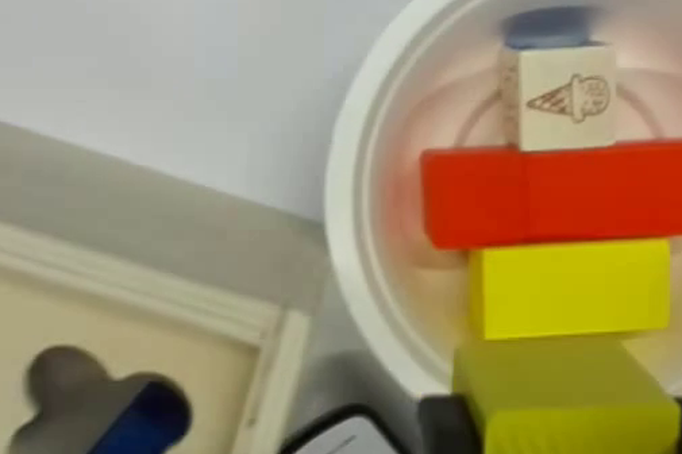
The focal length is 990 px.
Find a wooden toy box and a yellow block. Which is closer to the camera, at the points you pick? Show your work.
Wooden toy box: at (46, 249), depth ≈ 20.4 cm
Yellow block: at (550, 289), depth ≈ 31.3 cm
Comparison: 20.4 < 31.3
Closer: wooden toy box
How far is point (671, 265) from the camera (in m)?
0.33
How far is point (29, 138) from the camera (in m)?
0.32
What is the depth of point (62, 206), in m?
0.24
